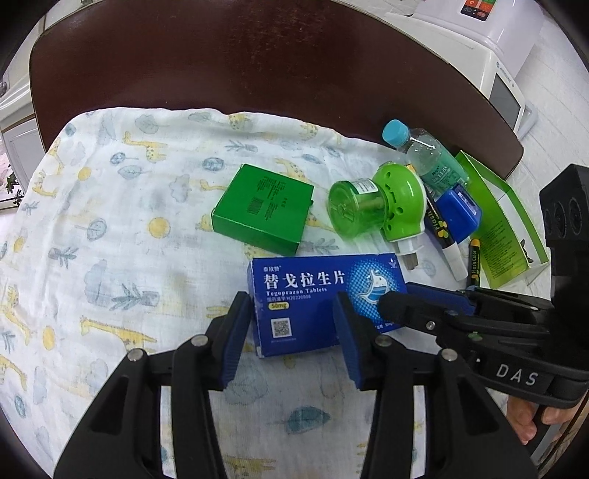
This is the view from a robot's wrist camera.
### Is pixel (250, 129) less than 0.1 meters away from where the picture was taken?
Nope

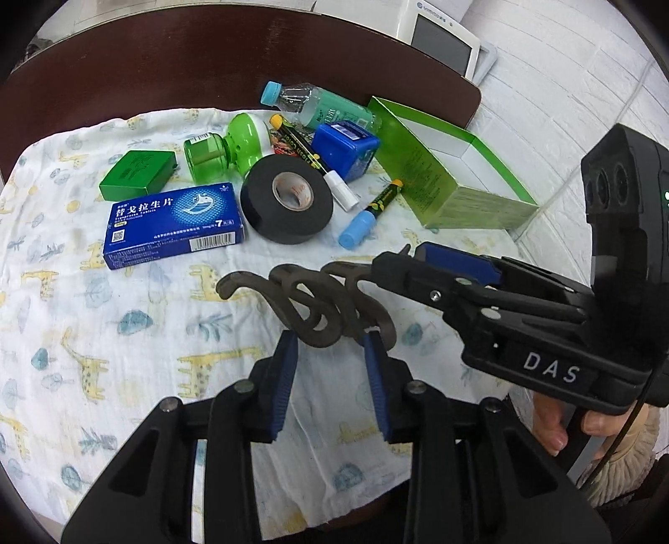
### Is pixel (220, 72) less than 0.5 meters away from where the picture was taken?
Yep

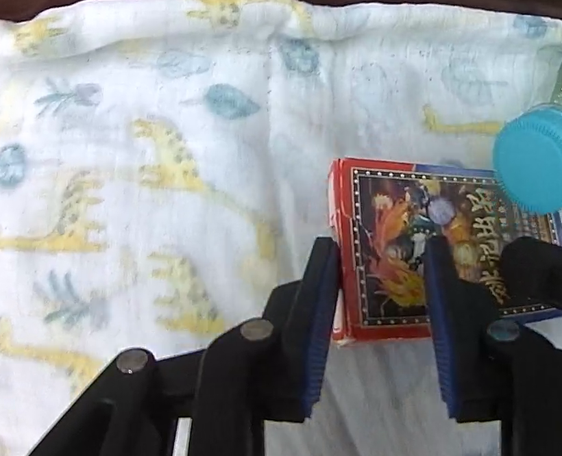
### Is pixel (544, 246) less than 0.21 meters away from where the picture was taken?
Yep

